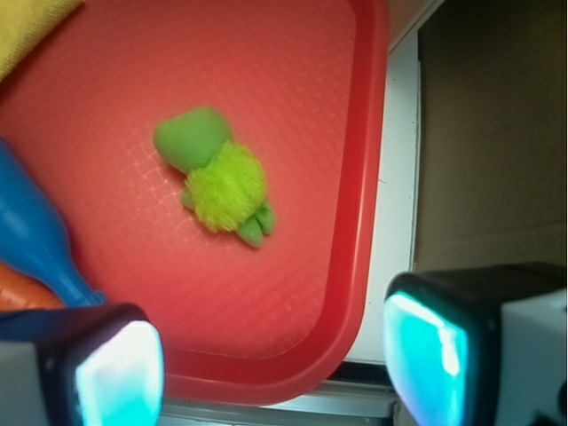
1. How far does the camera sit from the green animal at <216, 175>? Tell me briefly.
Approximately 131 mm.
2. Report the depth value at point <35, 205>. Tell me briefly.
Approximately 121 mm.
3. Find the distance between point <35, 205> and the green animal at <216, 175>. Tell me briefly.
My estimate is 80 mm.
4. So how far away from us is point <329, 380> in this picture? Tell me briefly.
Its depth is about 164 mm.
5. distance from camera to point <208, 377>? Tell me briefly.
I'd say 137 mm.
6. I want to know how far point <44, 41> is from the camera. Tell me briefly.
Close to 152 mm.
